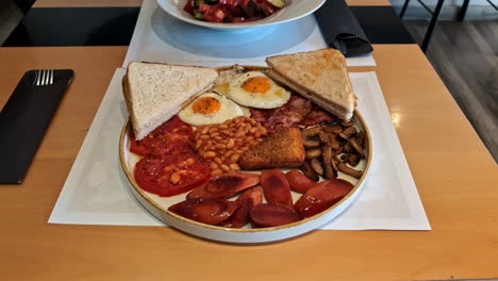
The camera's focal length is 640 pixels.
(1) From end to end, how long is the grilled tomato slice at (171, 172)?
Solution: 8.8 centimetres
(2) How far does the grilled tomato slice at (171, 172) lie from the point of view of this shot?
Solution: 74.5 centimetres
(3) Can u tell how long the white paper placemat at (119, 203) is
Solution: 40.4 centimetres
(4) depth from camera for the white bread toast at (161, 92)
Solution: 84.1 centimetres
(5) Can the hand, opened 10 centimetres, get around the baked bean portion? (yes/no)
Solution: yes
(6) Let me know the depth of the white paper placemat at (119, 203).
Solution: 73.4 centimetres
